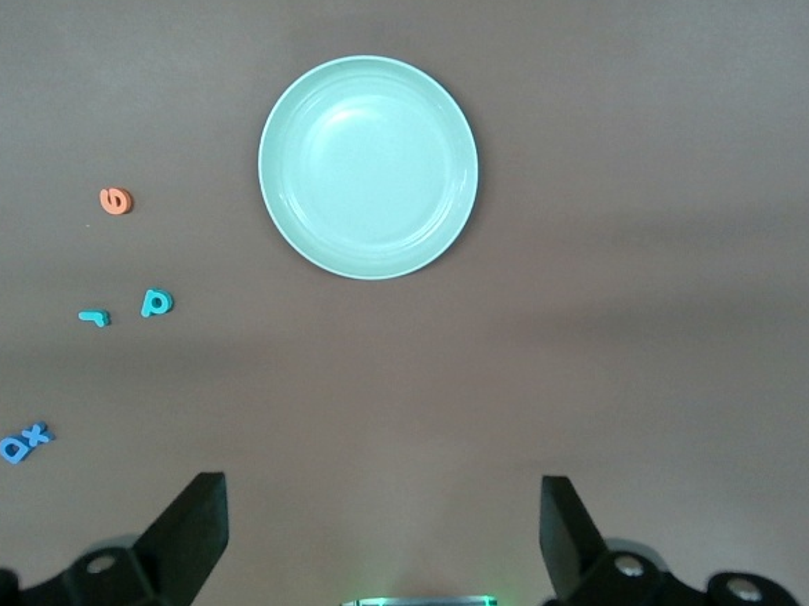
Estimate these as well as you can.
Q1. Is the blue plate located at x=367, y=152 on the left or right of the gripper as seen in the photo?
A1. Left

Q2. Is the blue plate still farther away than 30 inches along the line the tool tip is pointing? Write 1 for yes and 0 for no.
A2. 0

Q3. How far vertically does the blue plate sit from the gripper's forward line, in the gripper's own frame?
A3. Up by 5.9 inches

